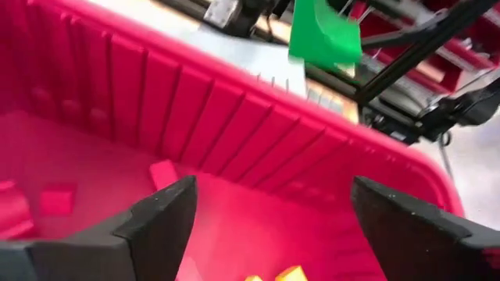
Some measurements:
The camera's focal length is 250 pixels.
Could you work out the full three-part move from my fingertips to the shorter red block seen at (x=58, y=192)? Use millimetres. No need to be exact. left: 240, down: 100, forward: 160
